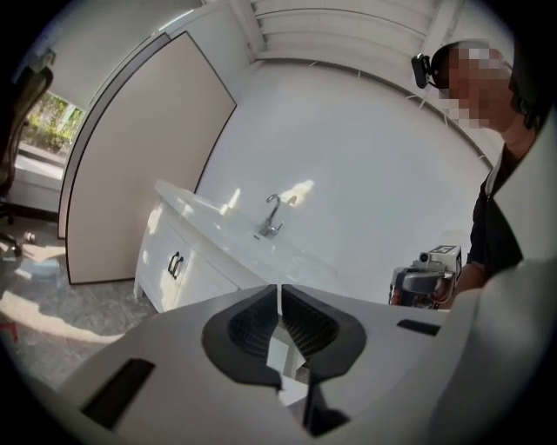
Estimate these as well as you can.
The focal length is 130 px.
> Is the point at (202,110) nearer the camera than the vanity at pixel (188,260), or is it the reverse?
the vanity at pixel (188,260)
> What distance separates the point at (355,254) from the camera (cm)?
Looks like 77.5 centimeters.
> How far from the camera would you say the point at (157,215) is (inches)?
The camera is 21.6 inches from the point at (157,215).
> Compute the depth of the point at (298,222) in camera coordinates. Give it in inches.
34.5 inches or so.
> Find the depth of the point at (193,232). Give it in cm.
Close to 47.6 centimeters.
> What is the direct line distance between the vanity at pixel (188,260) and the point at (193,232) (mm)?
About 122 millimeters apart.
